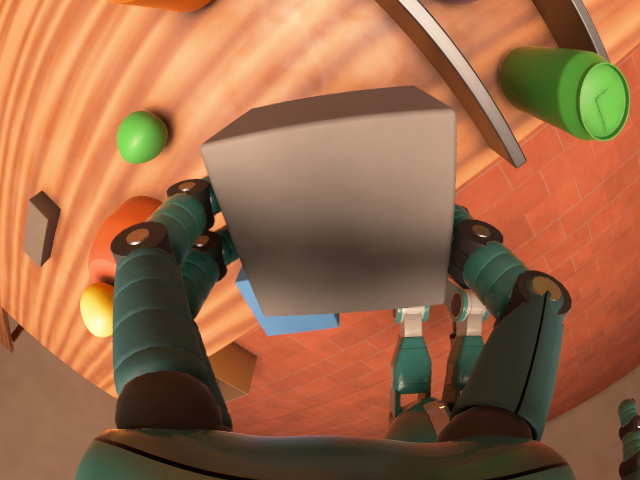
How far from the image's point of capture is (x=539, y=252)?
48.31 inches

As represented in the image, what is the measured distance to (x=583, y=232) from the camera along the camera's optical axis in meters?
1.14

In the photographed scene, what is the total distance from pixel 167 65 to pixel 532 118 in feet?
1.10

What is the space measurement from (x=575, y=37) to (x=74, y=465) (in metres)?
3.39

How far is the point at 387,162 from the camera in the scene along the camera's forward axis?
87 millimetres

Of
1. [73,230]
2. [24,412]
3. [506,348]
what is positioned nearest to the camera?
[506,348]

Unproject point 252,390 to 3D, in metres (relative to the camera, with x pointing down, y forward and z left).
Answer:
(1.138, 2.086, 0.510)

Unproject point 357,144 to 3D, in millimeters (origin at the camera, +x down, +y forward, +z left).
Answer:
(-28, 85, -11)

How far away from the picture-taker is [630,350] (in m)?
1.75

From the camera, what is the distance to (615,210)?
3.432ft

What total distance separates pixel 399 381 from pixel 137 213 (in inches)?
30.09

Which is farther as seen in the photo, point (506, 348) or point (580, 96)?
point (580, 96)

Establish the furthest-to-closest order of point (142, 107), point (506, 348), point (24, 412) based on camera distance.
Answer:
point (24, 412), point (142, 107), point (506, 348)

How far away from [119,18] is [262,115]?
243 mm

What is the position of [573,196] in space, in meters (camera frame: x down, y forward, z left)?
(-0.198, 1.047, -1.152)

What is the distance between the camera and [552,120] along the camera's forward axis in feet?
0.50

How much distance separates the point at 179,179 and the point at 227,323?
0.21m

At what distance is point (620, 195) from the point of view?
39.29 inches

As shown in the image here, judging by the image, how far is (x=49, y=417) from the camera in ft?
5.19

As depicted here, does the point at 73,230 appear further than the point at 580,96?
Yes

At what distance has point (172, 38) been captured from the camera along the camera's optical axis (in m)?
0.20

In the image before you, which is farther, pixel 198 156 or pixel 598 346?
pixel 598 346

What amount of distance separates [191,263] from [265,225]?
0.099 feet
